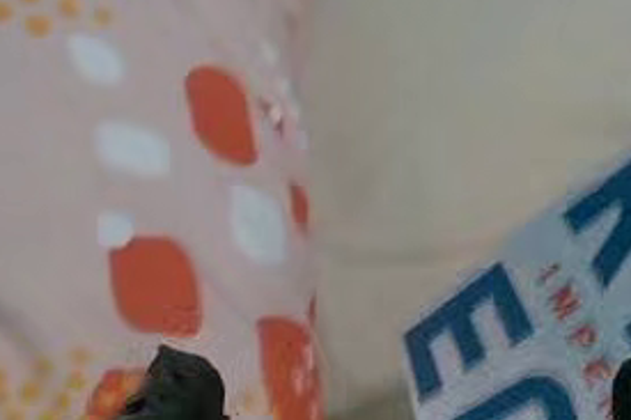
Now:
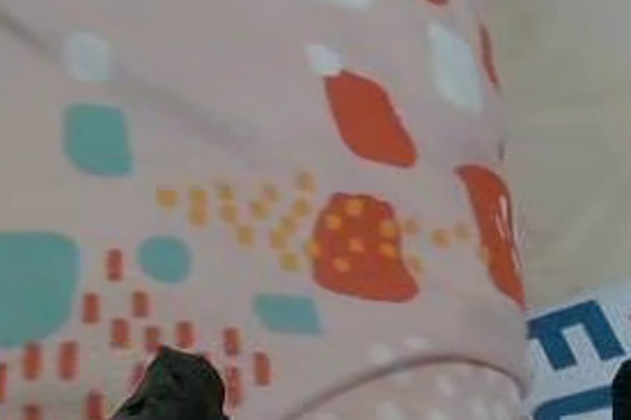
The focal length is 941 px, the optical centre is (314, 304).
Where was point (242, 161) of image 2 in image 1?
[17, 340]
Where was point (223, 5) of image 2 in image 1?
[15, 181]
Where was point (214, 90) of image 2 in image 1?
out of view
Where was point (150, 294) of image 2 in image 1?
out of view
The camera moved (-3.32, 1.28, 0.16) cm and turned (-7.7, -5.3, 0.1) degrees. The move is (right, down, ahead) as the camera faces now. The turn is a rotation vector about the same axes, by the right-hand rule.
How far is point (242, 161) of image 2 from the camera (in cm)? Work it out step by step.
Match in image 1: (17, 340)
Lens distortion: small
With the camera's turn undone = (17, 340) rotated by (7.7, 5.3, -0.1) degrees = (109, 214)
Disparity in x = 109 − 242 = -133 px
Pixels from centre = 109 − 314 = -205 px
Depth = (focal length × move right − pixels from centre × move ahead) / disparity = (941 × (-3.32) − (-205) × 0.16) / (-133) = (-3124.12 − (-32.8)) / (-133) = -3091.32 / (-133) = 23.2 cm
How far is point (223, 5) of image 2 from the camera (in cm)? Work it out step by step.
Match in image 1: (15, 181)
Lens distortion: small
With the camera's turn undone = (15, 181) rotated by (7.7, 5.3, -0.1) degrees = (102, 54)
Disparity in x = 102 − 223 = -121 px
Pixels from centre = 102 − 314 = -212 px
Depth = (focal length × move right − pixels from centre × move ahead) / disparity = (941 × (-3.32) − (-212) × 0.16) / (-121) = (-3124.12 − (-33.92)) / (-121) = -3090.2 / (-121) = 25.5 cm
